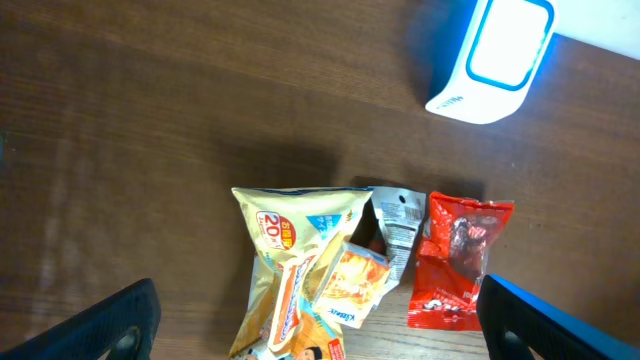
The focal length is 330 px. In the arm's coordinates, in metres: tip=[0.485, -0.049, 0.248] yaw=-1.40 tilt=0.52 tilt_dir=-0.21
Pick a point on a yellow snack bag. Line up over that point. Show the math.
Yellow snack bag: at (301, 220)
Spot straight below the gripper: (273, 225)
Gap right in the image ≈ 0.024 m
Gap up in the image ≈ 0.003 m
Image right, in the arm's axes = (cos(yaw), sin(yaw)) = (cos(-1.40), sin(-1.40)) = (0.170, -0.985)
Image up, in the arm's axes = (-sin(yaw), cos(yaw)) = (0.985, 0.170)
Move = gap right * image right + gap up * image up = 0.024 * (0.170, -0.985) + 0.003 * (0.985, 0.170) = (0.007, -0.023) m
Target = tip + move = (0.485, -0.049) + (0.007, -0.023) = (0.492, -0.072) m
Distance to move = sqrt(0.007^2 + (-0.023)^2) = 0.024 m
Already lined up (within 0.02 m)? 0.024 >= 0.02, so no
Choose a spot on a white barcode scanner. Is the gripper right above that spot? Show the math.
White barcode scanner: at (512, 24)
Spot straight below the gripper: (273, 225)
Gap right in the image ≈ 0.226 m
Gap up in the image ≈ 0.194 m
Image right, in the arm's axes = (cos(yaw), sin(yaw)) = (cos(-1.40), sin(-1.40)) = (0.170, -0.985)
Image up, in the arm's axes = (-sin(yaw), cos(yaw)) = (0.985, 0.170)
Move = gap right * image right + gap up * image up = 0.226 * (0.170, -0.985) + 0.194 * (0.985, 0.170) = (0.230, -0.190) m
Target = tip + move = (0.485, -0.049) + (0.230, -0.190) = (0.715, -0.239) m
Distance to move = sqrt(0.230^2 + (-0.190)^2) = 0.298 m
Lined up (within 0.02 m)? 0.298 >= 0.02, so no
